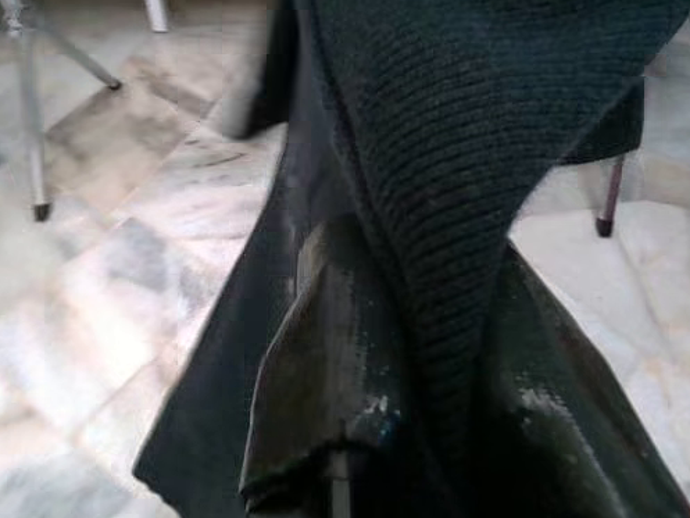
Estimate the distance from the camera to point 57,372.
Answer:
The camera is 873 mm from point 57,372.
Depth to point 161,304, please.
Answer:
The camera is 961 mm from point 161,304.
At what distance from the camera does point 606,195 appear?
Answer:
The depth is 1181 mm.
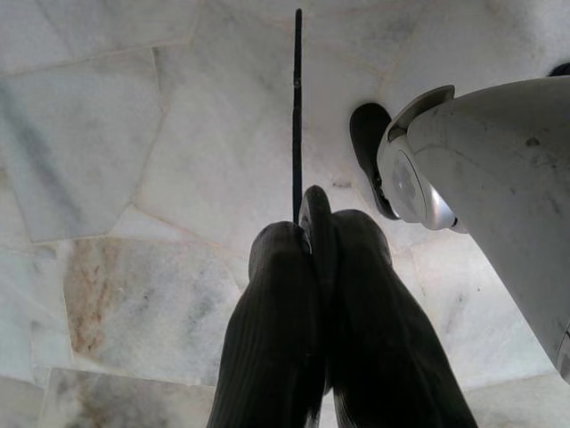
Estimate the distance from the camera to point 454,209.
Answer:
The camera is 201 mm from point 454,209.
Depth to point 123,102, please.
Answer:
The camera is 641 mm from point 123,102.
At what distance from the camera does point 378,237 appear?
Answer:
The depth is 80 mm.
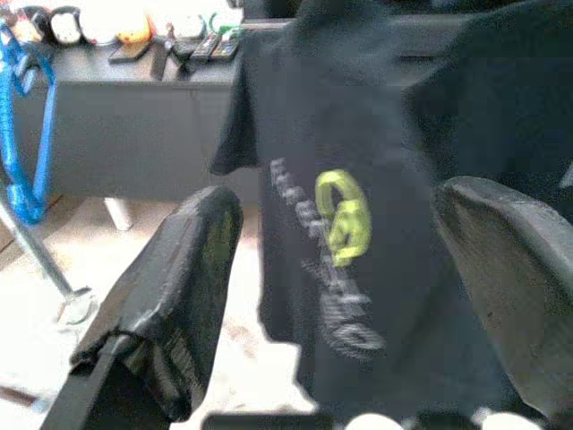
Estimate the distance from the camera to point 186,132.
Answer:
The camera is 874 mm from point 186,132.
Depth to point 232,32, please.
Answer:
The camera is 1051 mm from point 232,32.
At what distance from the camera does point 4,354 appear?
Answer:
The depth is 952 mm.
